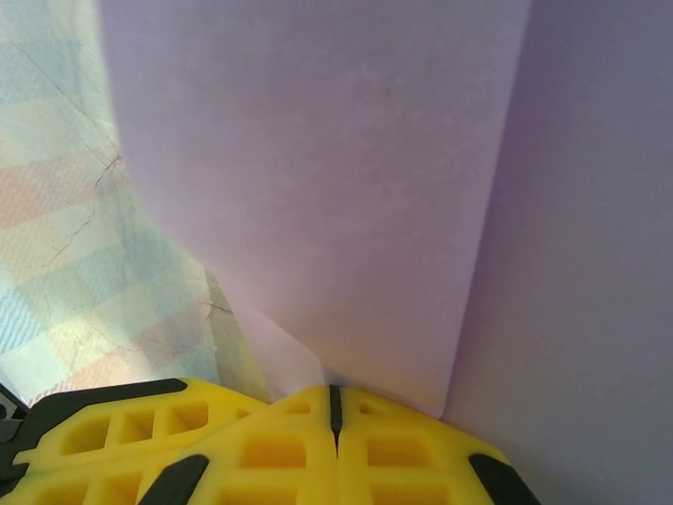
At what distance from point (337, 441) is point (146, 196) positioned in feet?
0.252

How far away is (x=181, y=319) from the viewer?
0.128 meters

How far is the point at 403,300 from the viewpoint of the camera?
6.7cm

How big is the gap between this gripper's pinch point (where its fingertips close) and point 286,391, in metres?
0.019

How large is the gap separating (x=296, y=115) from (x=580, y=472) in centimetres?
7.0

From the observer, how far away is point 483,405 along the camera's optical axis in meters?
0.068

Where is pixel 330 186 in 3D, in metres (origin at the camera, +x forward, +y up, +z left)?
(0.066, 0.011, 0.000)

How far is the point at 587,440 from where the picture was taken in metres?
0.059

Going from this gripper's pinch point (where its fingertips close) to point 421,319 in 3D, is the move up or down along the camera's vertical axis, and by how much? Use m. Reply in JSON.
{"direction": "up", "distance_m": 0.025}

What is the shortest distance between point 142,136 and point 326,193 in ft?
0.172

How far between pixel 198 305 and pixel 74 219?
0.228 ft

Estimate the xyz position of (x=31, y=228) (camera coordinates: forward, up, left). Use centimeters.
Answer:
(18.8, 1.2, 13.8)

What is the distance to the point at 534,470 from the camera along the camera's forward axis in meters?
0.068

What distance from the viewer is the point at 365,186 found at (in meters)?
0.062

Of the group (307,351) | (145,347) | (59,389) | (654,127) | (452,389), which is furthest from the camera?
(59,389)

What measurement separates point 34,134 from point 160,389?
0.096 metres

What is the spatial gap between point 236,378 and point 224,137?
7.5 centimetres

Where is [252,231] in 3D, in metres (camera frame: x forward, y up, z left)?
(0.083, 0.004, 0.016)

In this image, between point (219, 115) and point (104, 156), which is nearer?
point (219, 115)

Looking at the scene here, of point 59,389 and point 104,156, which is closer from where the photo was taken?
point 104,156

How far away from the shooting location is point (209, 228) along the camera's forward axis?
93 mm

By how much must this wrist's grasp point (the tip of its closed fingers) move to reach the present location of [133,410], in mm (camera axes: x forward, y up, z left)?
(14, -6, 53)

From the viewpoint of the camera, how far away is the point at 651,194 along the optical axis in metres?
0.042

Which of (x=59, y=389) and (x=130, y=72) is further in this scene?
(x=59, y=389)

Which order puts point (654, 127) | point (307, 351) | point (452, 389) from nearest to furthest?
point (654, 127), point (452, 389), point (307, 351)

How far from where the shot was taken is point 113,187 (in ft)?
0.385

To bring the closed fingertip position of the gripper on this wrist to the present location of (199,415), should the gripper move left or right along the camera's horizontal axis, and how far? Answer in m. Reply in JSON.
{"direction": "left", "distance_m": 0.037}
